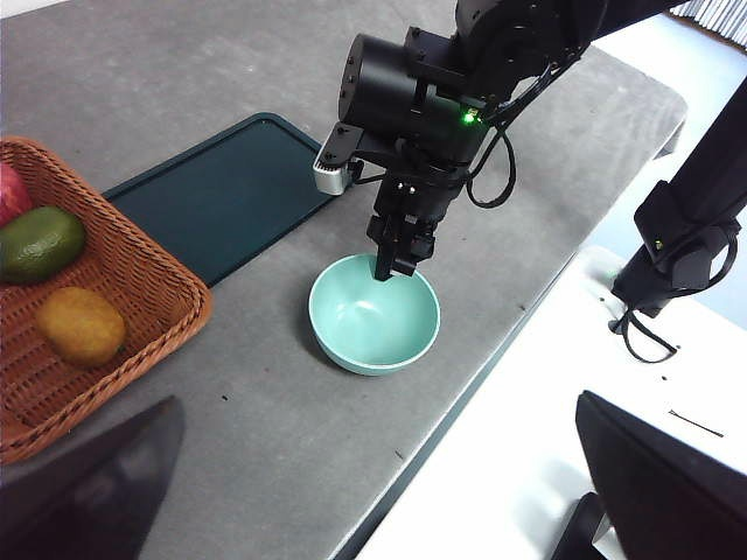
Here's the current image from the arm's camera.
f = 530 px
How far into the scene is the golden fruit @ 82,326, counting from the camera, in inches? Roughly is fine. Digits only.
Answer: 16
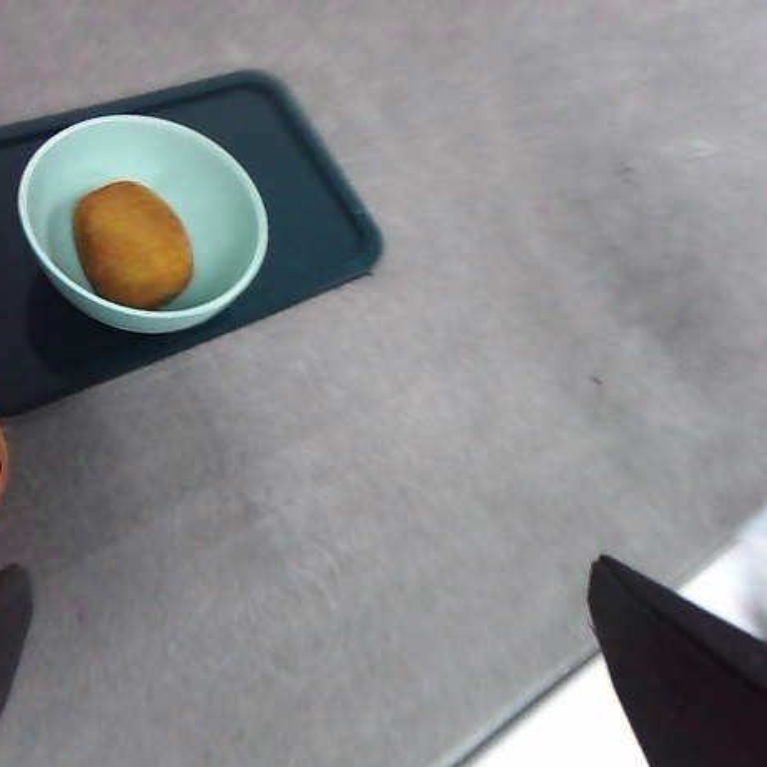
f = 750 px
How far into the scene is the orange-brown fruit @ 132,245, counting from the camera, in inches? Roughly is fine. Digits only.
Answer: 15
